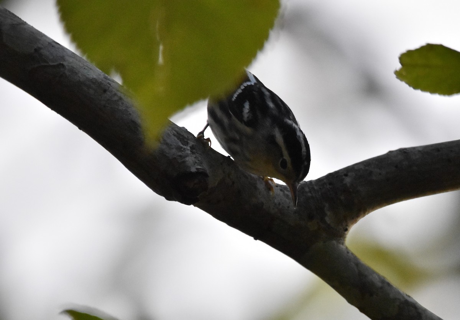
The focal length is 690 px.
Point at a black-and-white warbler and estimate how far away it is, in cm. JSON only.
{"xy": [260, 133], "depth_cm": 37.0}
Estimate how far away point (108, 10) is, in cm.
15.9
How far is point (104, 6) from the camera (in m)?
0.159
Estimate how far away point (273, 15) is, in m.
0.158
